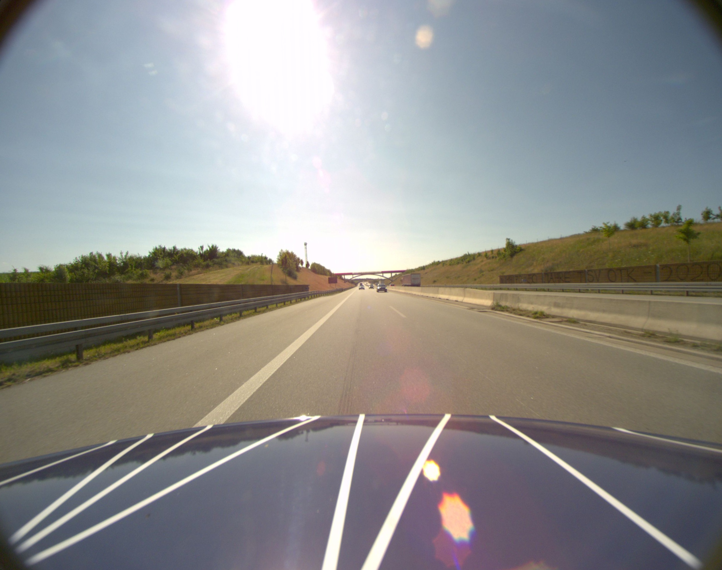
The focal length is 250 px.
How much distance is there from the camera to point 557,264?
3805cm

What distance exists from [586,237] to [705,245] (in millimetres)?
20099

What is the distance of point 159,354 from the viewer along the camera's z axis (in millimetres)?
6669

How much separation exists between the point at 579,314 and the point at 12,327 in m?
15.5

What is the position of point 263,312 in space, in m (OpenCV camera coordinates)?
(-6.22, 1.54, 15.89)

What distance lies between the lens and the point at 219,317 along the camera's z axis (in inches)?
471

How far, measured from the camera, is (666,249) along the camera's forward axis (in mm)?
25532

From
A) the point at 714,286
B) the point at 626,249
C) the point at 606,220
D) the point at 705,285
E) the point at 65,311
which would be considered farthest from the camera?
the point at 606,220

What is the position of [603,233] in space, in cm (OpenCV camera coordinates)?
(3874, -877, 4074)

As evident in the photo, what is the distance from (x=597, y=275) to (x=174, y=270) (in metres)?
67.3

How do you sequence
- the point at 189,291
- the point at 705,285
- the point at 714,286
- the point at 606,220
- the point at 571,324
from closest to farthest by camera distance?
1. the point at 571,324
2. the point at 189,291
3. the point at 714,286
4. the point at 705,285
5. the point at 606,220

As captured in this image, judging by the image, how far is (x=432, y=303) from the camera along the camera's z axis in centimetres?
1851

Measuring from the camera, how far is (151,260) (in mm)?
56755

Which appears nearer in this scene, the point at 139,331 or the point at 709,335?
the point at 709,335

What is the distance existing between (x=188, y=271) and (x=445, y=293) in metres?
50.7

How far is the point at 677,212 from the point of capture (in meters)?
36.4

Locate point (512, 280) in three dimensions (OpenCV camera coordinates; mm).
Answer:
(22374, -1166, 37732)

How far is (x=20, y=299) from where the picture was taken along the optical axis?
20.0ft

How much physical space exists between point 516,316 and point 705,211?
46965 millimetres

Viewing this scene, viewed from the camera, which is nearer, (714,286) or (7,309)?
(7,309)

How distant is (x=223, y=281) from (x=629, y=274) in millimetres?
53328

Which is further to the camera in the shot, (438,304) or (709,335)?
(438,304)

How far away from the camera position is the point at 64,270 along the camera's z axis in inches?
1362
